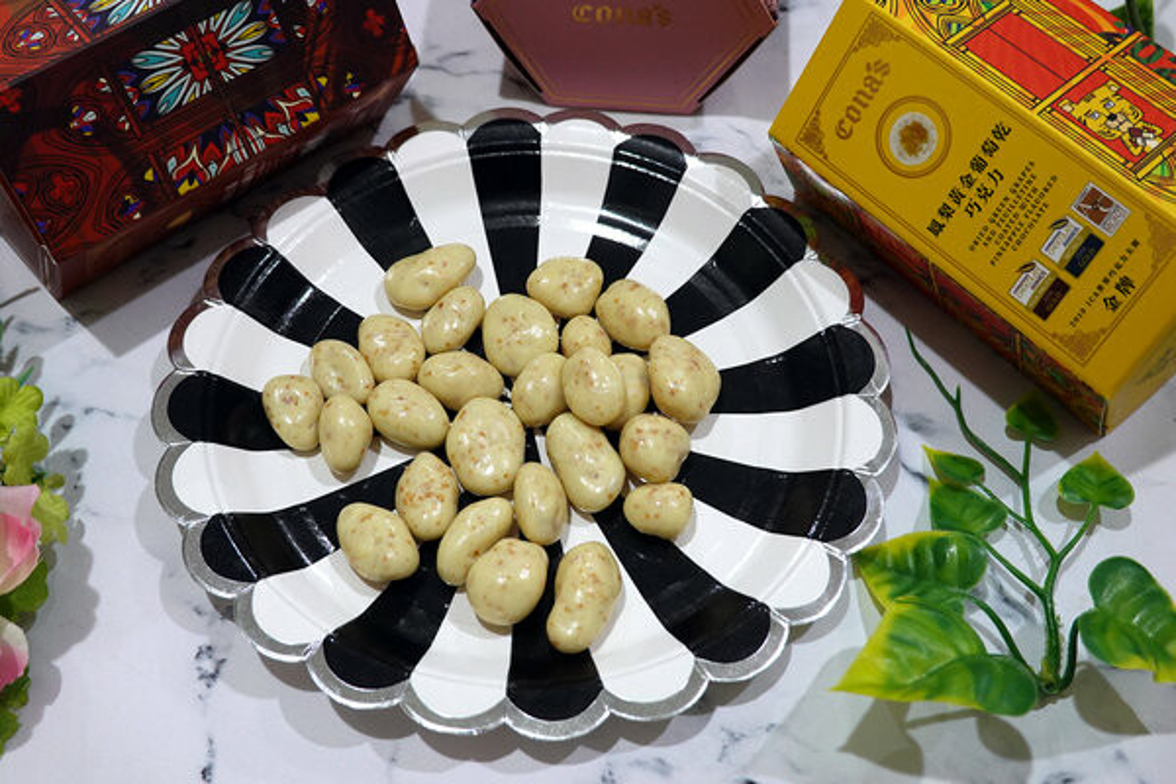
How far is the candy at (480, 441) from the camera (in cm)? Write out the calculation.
Edge pixels: (485, 398), (485, 496)
Physical span: about 2.8 cm
Span in pixels = 496 - 398 = 98 px
Focal length: about 1300 px
Depth = focal length * physical span / span in pixels = 1300 * 2.8 / 98 = 37.1 cm
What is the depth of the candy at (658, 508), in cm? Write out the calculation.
Edge pixels: (623, 510), (694, 510)
Physical span: about 2.2 cm
Span in pixels = 694 - 623 = 71 px
Depth = focal length * physical span / span in pixels = 1300 * 2.2 / 71 = 40.3 cm
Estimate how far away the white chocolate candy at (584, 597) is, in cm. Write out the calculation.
Edge pixels: (595, 540), (572, 654)
Physical span: about 3.0 cm
Span in pixels = sqrt((595 - 572)^2 + (654 - 540)^2) = 116 px
Depth = focal length * physical span / span in pixels = 1300 * 3.0 / 116 = 33.6 cm
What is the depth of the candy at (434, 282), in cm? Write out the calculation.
Edge pixels: (389, 303), (468, 245)
Physical span: about 3.0 cm
Span in pixels = sqrt((468 - 389)^2 + (303 - 245)^2) = 98 px
Depth = focal length * physical span / span in pixels = 1300 * 3.0 / 98 = 39.8 cm
